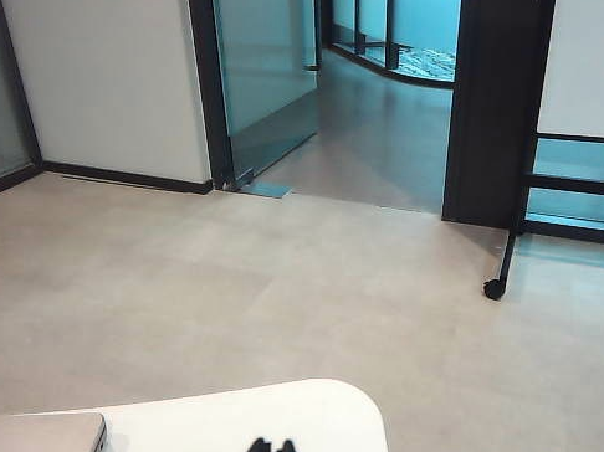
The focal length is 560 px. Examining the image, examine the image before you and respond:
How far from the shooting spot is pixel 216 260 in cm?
204.9

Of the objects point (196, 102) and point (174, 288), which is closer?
point (174, 288)

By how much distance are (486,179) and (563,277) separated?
0.48 meters

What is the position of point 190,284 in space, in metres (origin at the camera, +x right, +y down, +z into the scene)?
(-0.371, 0.198, 1.904)

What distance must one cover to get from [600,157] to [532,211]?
16.70 inches

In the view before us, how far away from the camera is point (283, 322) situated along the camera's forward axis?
5.523 feet

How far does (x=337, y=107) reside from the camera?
3.97 m

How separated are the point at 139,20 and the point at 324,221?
1113 millimetres

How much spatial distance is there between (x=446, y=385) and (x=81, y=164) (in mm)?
2188

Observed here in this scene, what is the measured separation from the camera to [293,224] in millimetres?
2292

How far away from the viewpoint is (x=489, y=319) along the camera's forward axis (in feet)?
5.41

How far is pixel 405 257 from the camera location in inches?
79.00

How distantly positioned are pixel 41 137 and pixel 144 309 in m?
1.55

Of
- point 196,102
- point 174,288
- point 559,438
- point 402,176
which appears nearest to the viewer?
point 559,438

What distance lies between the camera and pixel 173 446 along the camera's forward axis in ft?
1.30

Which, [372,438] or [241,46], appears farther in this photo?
[241,46]

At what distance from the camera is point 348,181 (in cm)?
269.6

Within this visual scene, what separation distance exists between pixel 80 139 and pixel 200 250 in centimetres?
109.3

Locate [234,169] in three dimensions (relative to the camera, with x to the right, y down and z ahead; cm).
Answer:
(-31.1, -26.0, 263.0)

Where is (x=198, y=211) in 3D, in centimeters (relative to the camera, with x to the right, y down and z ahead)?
(-44.4, -6.1, 244.8)

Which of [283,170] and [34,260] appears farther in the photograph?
[283,170]

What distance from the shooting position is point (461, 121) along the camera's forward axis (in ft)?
6.81

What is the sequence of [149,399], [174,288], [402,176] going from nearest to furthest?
1. [149,399]
2. [174,288]
3. [402,176]
